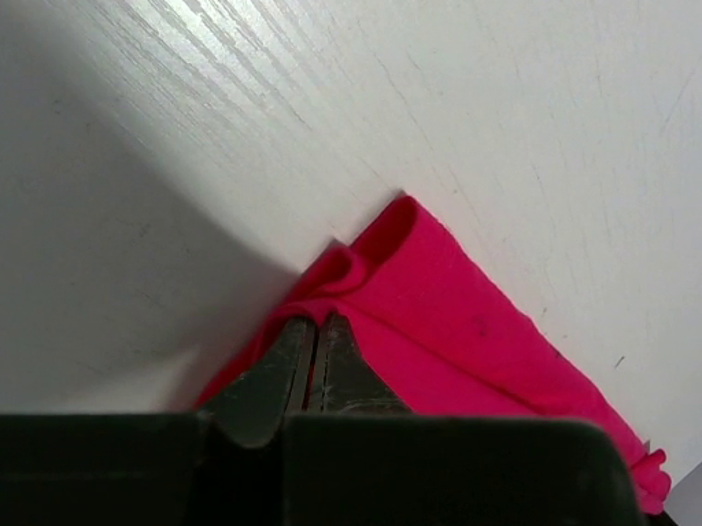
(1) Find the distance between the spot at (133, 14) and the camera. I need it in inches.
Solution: 3.6 in
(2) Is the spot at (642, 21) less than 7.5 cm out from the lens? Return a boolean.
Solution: False
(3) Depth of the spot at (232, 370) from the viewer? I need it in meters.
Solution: 0.154 m
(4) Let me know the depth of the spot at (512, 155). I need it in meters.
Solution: 0.166 m
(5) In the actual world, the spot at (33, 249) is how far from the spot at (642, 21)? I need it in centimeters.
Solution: 17.6 cm
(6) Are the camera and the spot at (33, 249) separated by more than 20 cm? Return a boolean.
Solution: False
